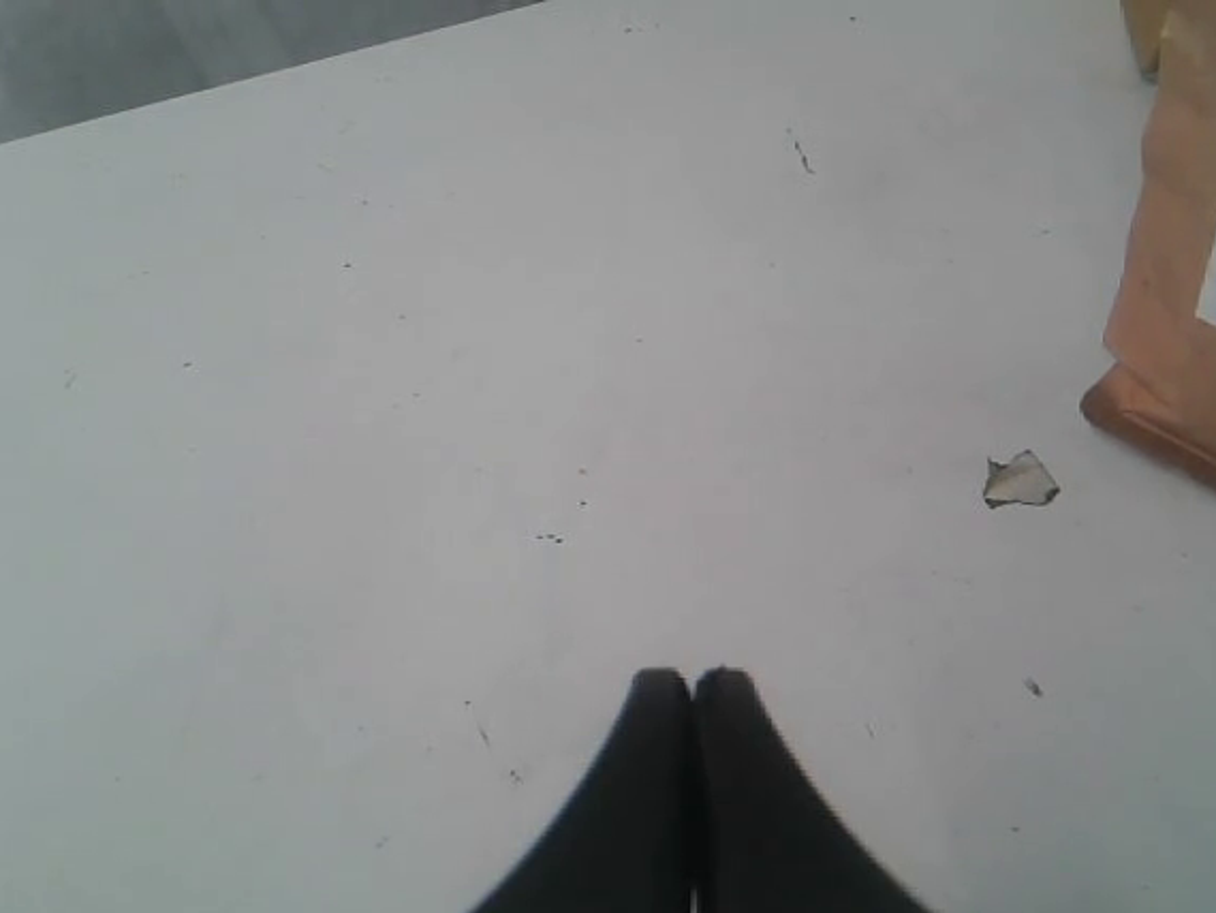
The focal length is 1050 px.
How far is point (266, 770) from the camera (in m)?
0.292
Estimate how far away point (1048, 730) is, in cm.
25.6
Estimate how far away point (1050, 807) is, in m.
0.243
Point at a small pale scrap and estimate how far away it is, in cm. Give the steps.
Location: (1024, 482)
Opposite edges: (987, 480), (1051, 477)
Size in the image = √((1051 − 987)² + (480 − 477)²) = 64 px
Actual size ≈ 1.8 cm
Distance = focal length × actual size / size in the image = 1050 × 1.8 / 64 = 29.5 cm
